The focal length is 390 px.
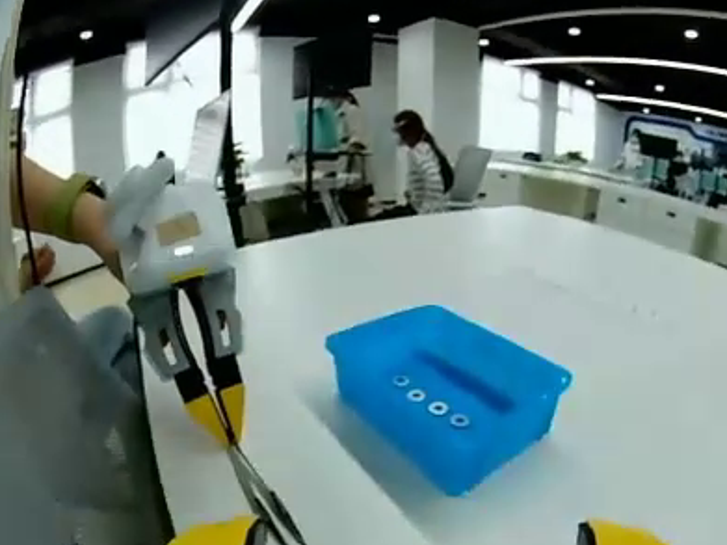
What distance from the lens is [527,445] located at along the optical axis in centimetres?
24.7

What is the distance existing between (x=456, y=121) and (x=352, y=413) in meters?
4.266

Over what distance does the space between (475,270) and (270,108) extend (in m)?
4.310

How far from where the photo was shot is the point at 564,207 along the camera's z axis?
337.5cm

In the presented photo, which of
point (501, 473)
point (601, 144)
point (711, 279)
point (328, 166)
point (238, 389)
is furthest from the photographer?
point (601, 144)

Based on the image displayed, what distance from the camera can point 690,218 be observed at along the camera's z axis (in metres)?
1.857

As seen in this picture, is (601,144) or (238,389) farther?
(601,144)

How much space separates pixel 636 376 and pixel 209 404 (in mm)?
399

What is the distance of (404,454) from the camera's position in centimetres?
25.7

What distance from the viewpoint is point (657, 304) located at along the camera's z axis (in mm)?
487

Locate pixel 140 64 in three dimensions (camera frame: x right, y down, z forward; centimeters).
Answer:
(-247.6, -235.0, 334.0)

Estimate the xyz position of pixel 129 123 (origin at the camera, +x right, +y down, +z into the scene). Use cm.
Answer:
(-254.8, -168.7, 348.2)

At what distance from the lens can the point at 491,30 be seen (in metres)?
4.097

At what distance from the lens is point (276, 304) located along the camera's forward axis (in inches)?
20.89

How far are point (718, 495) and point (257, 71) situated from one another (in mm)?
4880

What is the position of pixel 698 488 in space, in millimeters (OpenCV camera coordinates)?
(243, 150, 175)

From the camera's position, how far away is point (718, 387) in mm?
278

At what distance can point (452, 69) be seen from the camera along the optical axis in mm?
3797

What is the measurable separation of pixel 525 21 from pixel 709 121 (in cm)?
345.5

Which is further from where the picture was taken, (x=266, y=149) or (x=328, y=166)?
(x=266, y=149)

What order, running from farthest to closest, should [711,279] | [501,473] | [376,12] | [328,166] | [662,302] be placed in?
[376,12] → [328,166] → [711,279] → [662,302] → [501,473]

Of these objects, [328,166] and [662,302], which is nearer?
[662,302]

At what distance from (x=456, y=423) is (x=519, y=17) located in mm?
4612
